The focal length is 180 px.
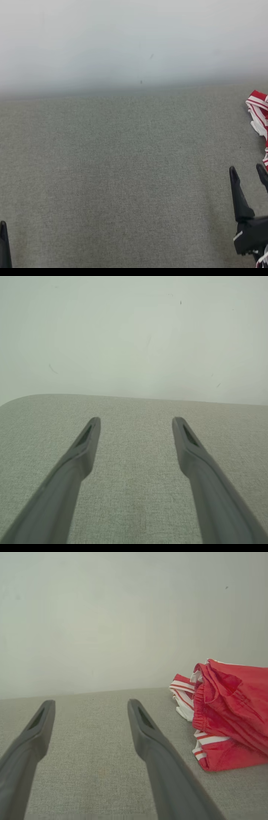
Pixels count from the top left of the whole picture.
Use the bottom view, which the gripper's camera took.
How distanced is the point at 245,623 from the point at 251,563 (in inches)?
5.46

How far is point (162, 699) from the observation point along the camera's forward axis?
37.6cm

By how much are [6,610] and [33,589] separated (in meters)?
0.098

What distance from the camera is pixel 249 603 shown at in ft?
1.672

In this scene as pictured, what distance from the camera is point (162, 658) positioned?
1.798 ft

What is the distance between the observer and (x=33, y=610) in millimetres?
454

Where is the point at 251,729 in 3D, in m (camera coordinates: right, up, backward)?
(0.127, -0.048, -0.225)

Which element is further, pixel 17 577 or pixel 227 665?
pixel 17 577

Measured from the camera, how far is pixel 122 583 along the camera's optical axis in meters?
0.456

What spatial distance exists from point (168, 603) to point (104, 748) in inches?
15.78

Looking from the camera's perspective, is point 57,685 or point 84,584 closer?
point 84,584

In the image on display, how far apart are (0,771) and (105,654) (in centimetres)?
48.9

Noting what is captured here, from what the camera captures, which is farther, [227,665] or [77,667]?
[77,667]

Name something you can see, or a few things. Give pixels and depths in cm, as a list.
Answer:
- garment [254,719]: 21.5 cm

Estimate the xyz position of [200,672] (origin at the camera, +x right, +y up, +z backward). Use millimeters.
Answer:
(103, 21, -315)

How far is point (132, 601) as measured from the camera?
0.476 m

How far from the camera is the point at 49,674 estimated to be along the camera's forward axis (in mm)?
534

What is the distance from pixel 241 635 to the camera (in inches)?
21.33
